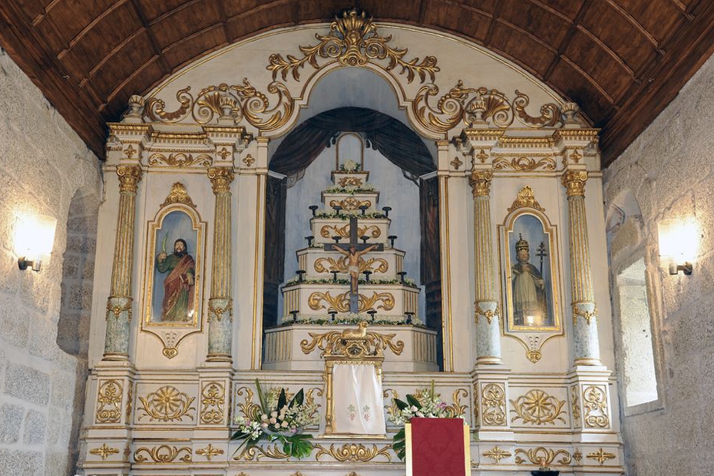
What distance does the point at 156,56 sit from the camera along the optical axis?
1051 centimetres

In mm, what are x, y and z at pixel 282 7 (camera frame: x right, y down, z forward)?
(-957, -2981, 10793)

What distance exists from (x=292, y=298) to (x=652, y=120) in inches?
192

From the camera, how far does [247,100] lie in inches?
434

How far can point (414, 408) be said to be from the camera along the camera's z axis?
31.0 feet

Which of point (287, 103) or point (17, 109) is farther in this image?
point (287, 103)

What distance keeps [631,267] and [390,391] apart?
3284mm

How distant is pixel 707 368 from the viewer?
7.62 m

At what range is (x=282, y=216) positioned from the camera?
37.7 feet

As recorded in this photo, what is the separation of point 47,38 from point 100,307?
10.8ft

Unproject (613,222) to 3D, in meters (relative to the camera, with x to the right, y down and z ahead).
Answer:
(3.28, -0.20, 10.68)

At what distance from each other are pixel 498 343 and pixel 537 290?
36.2 inches

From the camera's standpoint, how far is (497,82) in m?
11.2

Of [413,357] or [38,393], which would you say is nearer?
[38,393]

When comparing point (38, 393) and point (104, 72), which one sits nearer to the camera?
point (38, 393)

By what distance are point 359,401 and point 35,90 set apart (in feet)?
16.1

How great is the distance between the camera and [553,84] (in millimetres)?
11049

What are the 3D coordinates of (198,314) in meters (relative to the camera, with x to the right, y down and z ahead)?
(-1.94, 0.93, 10.20)

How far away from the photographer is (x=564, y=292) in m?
10.3

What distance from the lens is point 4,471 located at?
757 cm

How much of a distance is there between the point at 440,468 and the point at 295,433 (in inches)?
105
